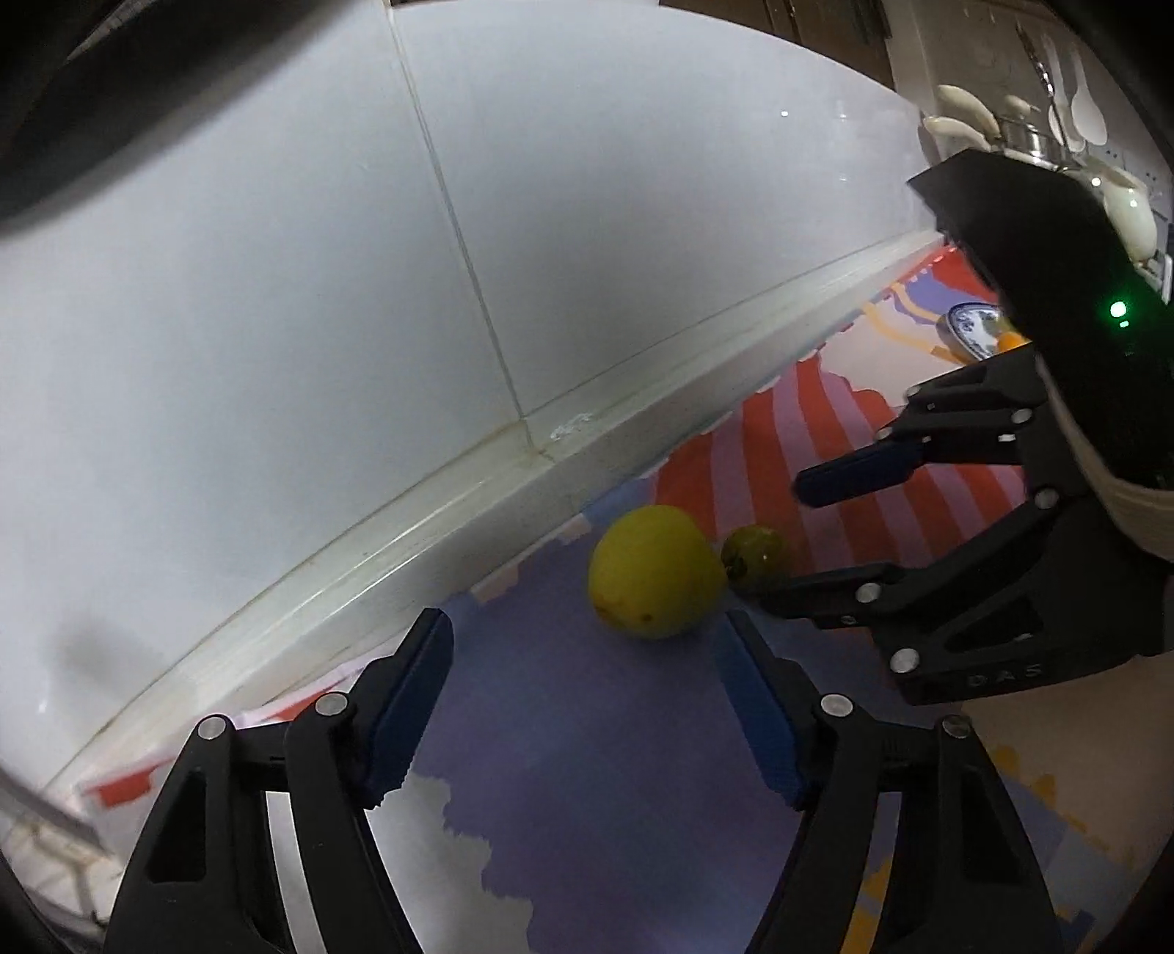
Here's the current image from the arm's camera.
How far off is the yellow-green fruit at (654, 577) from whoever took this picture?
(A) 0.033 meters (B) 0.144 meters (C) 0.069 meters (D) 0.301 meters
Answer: B
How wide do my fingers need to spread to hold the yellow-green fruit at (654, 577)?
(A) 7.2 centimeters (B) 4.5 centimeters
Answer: B
